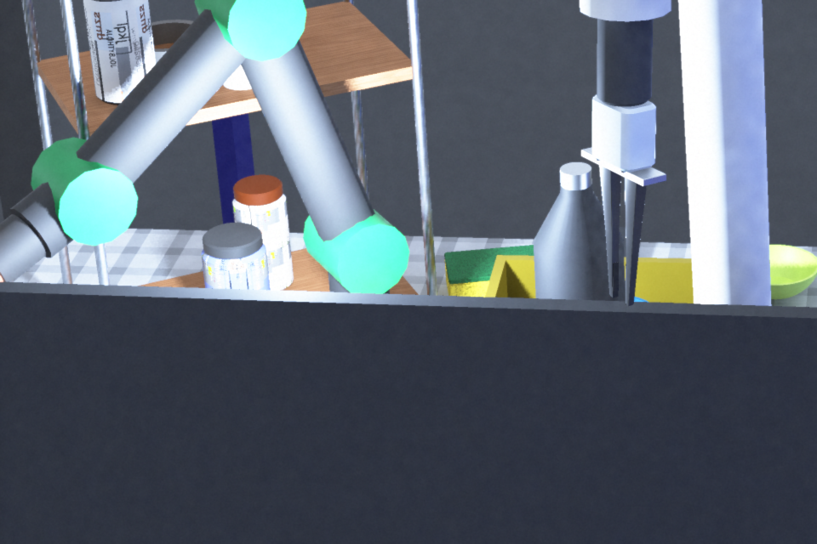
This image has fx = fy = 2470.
Weighing the point at column 761, row 31 against the jar at column 271, row 219 for camera distance, the nearer is the point at column 761, row 31.
The camera depth at the point at column 248, row 184 is 2.79 m.
The Euclidean distance from the jar at column 271, row 219 to the point at column 373, row 72 measures 0.25 m.
Seen from the camera, the point at column 668, row 167 lies at a depth of 5.19 m.
